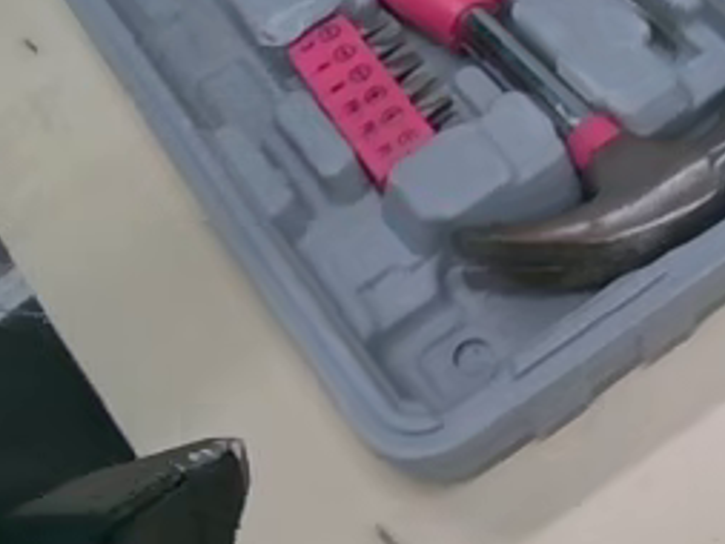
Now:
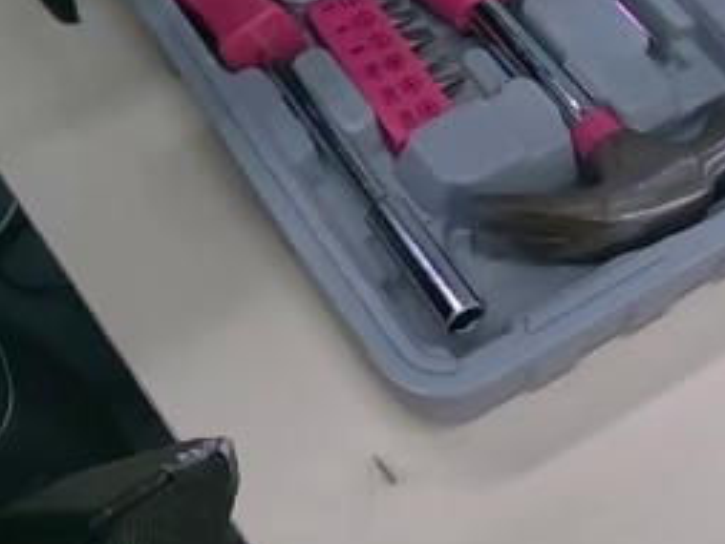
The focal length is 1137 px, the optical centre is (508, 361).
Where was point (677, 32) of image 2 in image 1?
[685, 16]
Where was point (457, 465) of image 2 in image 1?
[460, 529]
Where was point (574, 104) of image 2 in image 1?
[569, 113]
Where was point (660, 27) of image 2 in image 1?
[665, 12]
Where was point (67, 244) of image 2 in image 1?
[71, 327]
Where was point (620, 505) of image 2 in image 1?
out of view
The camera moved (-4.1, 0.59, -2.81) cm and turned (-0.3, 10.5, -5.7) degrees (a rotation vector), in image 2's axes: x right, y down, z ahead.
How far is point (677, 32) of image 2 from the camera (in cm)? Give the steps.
Match in image 1: (685, 16)
Lens distortion: small
Corrected for the turn = (685, 16) rotated by (0.3, -10.5, 5.7) degrees = (509, 23)
Shift in x = 509 - 677 = -168 px
Pixels from centre = 509 - 508 = 1 px
Depth = (focal length * move right - pixels from centre * move ahead) / shift = (1137 * (-4.1) - 1 * (-2.81)) / (-168) = (-4661.7 - (-2.81)) / (-168) = -4658.89 / (-168) = 27.7 cm
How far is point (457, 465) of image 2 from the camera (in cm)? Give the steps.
Match in image 1: (460, 529)
Lens distortion: small
Corrected for the turn = (460, 529) rotated by (0.3, -10.5, 5.7) degrees = (231, 511)
Shift in x = 231 - 457 = -226 px
Pixels from centre = 231 - 508 = -277 px
Depth = (focal length * move right - pixels from centre * move ahead) / shift = (1137 * (-4.1) - (-277) * (-2.81)) / (-226) = (-4661.7 - 778.37) / (-226) = -5440.07 / (-226) = 24.1 cm
